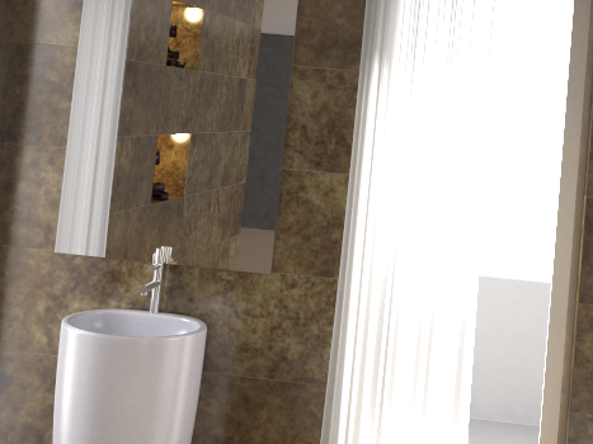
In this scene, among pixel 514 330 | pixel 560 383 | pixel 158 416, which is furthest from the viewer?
pixel 514 330

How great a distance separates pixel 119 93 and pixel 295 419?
1.27 m

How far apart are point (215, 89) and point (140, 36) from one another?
33cm

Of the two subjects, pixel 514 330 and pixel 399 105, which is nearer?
pixel 399 105

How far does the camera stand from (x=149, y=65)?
3919mm

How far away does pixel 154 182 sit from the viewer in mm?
3951

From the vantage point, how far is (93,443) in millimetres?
3610

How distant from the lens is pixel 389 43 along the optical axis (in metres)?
3.72

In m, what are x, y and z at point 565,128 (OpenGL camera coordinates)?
(0.94, 0.32, -3.77)

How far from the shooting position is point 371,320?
3.84 m

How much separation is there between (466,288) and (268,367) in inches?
28.9

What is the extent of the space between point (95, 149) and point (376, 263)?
3.49ft

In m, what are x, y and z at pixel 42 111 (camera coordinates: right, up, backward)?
(-0.89, 0.40, -4.02)

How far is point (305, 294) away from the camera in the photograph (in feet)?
12.8

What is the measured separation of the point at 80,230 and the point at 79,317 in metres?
0.33

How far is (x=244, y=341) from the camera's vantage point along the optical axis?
3.95 meters

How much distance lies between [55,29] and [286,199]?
103 cm

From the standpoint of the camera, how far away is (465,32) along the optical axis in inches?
145

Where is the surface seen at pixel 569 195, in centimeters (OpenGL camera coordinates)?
(95, 8, -379)

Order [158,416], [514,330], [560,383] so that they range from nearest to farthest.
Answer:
[158,416] < [560,383] < [514,330]

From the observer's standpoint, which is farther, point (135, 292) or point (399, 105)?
point (135, 292)

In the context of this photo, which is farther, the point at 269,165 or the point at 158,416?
the point at 269,165

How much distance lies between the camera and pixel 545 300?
6278 mm
